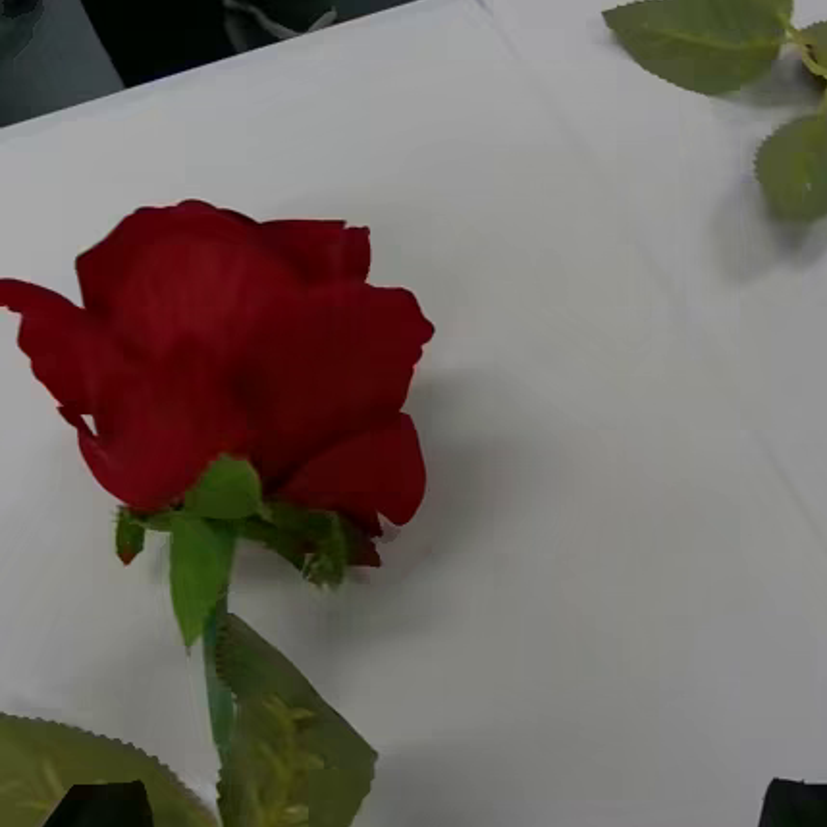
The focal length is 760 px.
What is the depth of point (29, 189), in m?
0.24
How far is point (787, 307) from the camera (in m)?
0.22
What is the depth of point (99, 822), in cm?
9.4
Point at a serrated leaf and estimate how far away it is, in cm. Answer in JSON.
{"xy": [712, 47], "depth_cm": 24.9}
